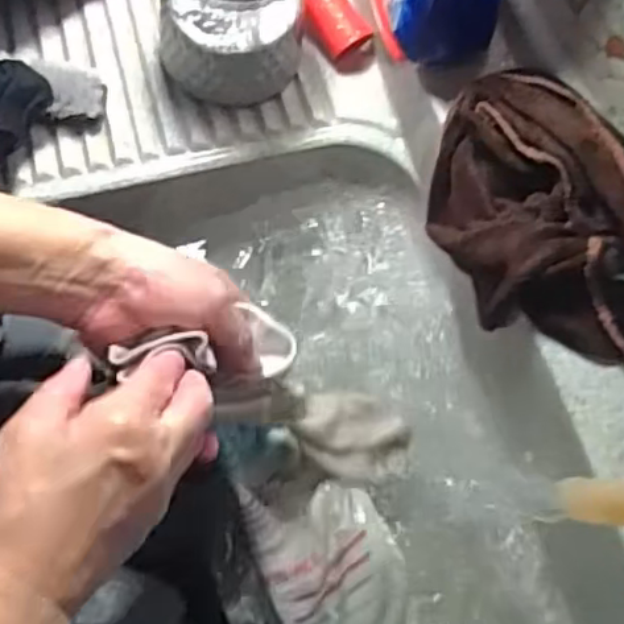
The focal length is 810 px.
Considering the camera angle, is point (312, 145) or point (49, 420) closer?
point (49, 420)

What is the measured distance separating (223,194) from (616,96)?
30.5 centimetres

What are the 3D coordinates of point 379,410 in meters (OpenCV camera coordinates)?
(0.048, 0.068, 0.603)

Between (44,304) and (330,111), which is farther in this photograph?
(330,111)

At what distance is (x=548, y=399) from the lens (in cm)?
57.6

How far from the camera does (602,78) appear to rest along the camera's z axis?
0.481m

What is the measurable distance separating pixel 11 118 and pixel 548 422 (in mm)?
414

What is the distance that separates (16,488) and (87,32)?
1.252ft

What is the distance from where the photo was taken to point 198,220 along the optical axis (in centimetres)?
64.8

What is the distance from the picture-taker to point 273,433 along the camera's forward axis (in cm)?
52.9

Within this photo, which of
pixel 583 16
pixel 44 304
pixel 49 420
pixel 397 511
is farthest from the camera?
pixel 397 511

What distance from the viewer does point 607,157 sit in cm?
45.4

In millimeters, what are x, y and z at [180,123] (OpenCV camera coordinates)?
(-97, -140, 584)

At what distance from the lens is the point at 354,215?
645 mm

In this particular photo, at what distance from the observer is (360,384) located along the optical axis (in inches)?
23.96

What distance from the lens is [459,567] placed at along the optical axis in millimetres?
568

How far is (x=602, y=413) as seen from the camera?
0.466 meters

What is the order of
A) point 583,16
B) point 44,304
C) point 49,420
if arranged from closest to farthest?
point 49,420
point 44,304
point 583,16

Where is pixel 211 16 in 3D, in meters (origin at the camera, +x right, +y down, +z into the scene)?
(-0.067, -0.196, 0.514)

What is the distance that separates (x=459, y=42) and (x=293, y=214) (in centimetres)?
20.2

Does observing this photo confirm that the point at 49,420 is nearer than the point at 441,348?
Yes

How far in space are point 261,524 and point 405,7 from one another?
346 mm

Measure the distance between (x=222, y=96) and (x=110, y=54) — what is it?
0.329 ft
